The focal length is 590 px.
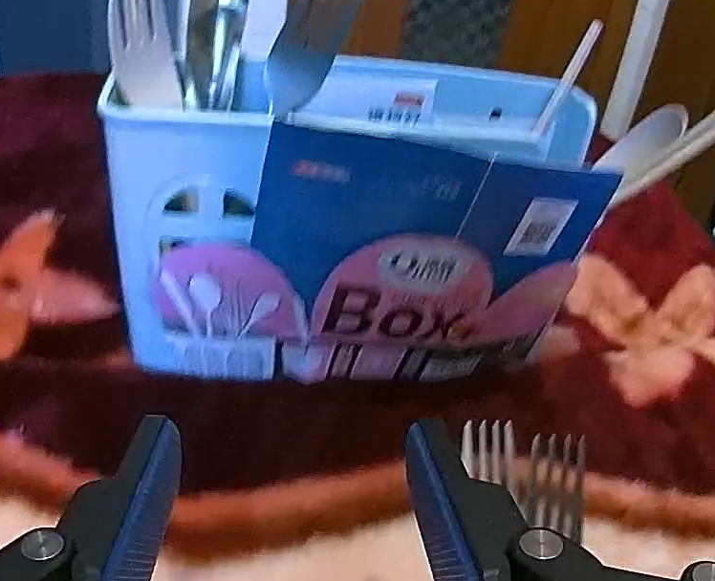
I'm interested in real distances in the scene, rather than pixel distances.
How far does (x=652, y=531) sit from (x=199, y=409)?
18.5 centimetres

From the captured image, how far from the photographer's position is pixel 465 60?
140.7 cm

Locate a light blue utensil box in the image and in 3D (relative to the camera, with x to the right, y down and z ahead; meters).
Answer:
[205,228], at (-0.049, -0.020, 0.187)

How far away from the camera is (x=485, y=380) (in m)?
0.251

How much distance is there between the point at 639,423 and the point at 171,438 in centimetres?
21.4

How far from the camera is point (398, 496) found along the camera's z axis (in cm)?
19.8

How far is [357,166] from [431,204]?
0.090 feet

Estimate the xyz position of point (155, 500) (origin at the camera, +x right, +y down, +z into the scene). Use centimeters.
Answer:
(-3.5, 3.7, 9.5)

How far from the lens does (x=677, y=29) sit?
107.9 centimetres

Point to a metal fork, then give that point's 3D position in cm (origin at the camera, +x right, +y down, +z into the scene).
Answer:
(311, 45), at (-1.6, -9.3, 21.0)

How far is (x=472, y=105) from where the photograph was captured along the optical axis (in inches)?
9.55

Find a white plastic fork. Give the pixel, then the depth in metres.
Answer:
(141,45), 0.185 metres

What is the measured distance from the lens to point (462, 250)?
19.3cm

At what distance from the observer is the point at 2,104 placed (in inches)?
15.12

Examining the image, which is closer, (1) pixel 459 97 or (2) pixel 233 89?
(2) pixel 233 89

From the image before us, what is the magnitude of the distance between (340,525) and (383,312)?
0.075 meters

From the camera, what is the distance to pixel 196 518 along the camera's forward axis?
0.178 metres

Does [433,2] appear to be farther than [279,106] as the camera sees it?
Yes

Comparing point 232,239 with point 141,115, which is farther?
point 232,239

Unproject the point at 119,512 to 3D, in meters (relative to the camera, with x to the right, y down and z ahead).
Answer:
(-0.036, 0.035, 0.082)
